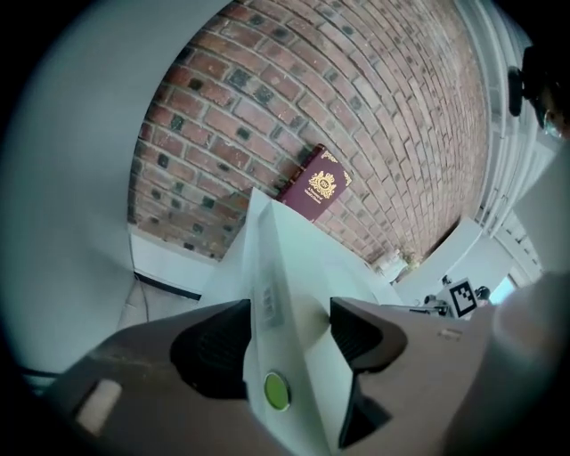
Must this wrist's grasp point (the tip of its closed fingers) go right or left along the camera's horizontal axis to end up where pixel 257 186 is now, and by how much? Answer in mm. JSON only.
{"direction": "left", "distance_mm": 100}

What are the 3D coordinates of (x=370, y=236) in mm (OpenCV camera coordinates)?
(448, 33, 657)

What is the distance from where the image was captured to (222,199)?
1.301ft

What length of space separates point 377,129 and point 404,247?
91.1 centimetres

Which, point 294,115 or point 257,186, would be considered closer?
point 294,115

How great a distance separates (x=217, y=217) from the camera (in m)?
0.431

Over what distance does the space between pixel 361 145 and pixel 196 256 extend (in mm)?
746

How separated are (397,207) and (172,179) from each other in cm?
93.6

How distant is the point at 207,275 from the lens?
498 millimetres

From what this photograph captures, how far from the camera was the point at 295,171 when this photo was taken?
390mm

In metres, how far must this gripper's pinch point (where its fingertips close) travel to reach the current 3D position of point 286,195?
0.310

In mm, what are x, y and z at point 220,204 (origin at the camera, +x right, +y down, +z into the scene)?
(-218, -84, 405)

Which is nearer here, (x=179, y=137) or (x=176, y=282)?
(x=179, y=137)

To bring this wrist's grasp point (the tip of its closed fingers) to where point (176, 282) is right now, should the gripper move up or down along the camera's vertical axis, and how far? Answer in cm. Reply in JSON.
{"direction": "down", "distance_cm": 15.1}

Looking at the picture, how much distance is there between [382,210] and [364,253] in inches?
11.79

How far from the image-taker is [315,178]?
0.365 m

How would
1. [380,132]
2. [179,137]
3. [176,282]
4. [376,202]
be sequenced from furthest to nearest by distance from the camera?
[376,202] → [176,282] → [380,132] → [179,137]

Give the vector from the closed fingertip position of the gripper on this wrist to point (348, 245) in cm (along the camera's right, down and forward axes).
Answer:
(30.9, 2.5, 55.1)

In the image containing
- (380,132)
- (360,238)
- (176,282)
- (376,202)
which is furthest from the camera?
(360,238)

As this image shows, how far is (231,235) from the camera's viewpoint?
48.5cm

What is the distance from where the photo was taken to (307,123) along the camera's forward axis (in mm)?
309

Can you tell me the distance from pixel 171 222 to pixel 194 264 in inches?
7.73

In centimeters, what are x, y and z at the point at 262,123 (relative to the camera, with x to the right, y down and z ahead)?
(-6.6, -27.8, 29.2)

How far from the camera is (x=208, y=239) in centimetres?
47.4

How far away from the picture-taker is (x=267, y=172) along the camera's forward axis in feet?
1.236

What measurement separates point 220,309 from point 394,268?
0.954 meters

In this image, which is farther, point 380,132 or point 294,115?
point 380,132
